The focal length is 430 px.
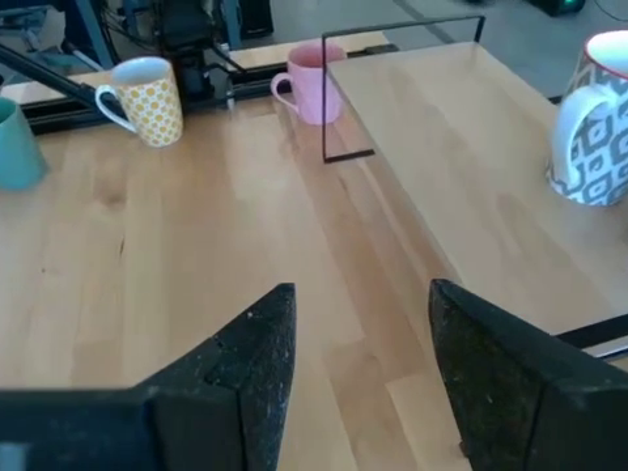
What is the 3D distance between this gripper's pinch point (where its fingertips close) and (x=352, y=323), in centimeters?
33.2

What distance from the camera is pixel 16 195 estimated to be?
1.914 feet

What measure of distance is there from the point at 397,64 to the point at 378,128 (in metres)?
0.134

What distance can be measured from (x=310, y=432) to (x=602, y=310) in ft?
0.793

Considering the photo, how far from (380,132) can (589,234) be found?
193mm

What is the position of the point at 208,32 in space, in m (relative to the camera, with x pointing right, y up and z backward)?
(-0.158, 0.306, -0.640)

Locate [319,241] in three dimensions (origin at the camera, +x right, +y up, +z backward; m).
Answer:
(0.007, -0.007, -0.510)

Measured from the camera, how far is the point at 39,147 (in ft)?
2.006

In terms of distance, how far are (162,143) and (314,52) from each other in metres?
0.269

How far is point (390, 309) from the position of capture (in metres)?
0.443

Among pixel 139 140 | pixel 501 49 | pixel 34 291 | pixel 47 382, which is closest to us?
pixel 47 382

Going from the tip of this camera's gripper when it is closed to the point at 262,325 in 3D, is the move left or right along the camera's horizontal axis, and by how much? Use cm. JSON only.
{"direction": "left", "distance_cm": 2.1}

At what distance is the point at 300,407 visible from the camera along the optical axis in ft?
1.240

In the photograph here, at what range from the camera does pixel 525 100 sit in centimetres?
43.3

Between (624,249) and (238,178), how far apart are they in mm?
448

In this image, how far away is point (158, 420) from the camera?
40 mm

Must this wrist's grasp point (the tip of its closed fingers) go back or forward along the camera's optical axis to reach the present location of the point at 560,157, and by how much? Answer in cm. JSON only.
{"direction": "forward", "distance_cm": 19.1}

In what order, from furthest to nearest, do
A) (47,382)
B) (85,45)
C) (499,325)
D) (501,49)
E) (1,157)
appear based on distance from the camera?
(501,49)
(85,45)
(1,157)
(47,382)
(499,325)

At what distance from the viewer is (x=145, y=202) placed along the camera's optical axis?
567 mm

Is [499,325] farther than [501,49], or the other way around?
[501,49]

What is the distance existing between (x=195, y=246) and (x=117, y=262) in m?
0.091

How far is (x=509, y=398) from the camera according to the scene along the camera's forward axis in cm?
6.7

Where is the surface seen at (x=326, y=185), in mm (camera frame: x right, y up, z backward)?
(17, 68, -578)

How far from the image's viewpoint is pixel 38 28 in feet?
7.198

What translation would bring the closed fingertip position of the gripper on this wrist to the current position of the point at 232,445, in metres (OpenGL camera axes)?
(-0.023, -0.011, 0.049)

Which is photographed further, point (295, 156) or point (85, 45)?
point (85, 45)

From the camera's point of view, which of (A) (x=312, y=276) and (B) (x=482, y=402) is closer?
(B) (x=482, y=402)
